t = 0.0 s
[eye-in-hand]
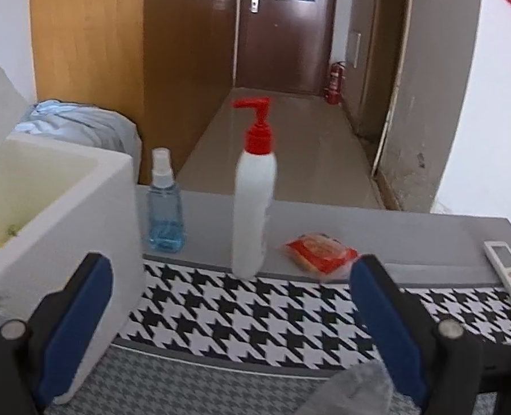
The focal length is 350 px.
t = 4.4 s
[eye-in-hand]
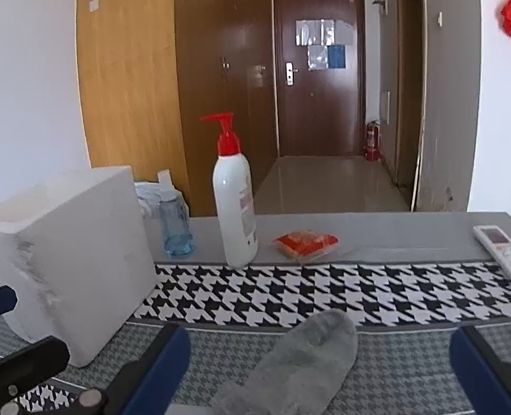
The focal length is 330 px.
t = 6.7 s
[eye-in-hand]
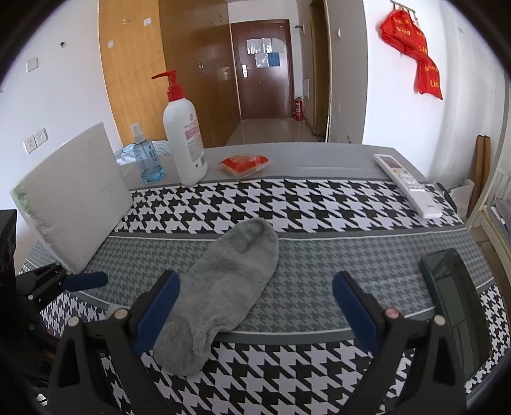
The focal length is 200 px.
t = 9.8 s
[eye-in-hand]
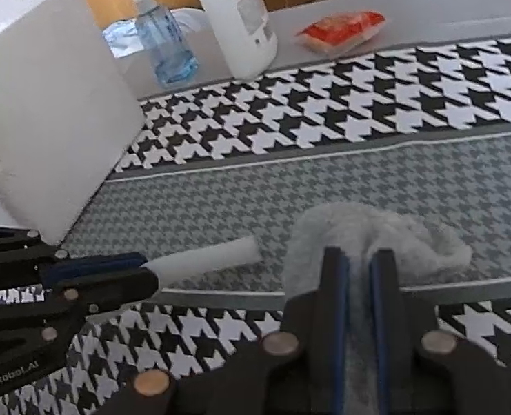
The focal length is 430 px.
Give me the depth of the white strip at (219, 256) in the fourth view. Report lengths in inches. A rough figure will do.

approximately 9in

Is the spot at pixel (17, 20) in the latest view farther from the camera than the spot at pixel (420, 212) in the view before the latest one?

yep

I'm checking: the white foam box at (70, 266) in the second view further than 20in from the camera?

nope

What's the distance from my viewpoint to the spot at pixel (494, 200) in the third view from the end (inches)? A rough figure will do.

approximately 46in

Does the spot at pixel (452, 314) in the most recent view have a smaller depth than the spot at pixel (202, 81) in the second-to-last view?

yep

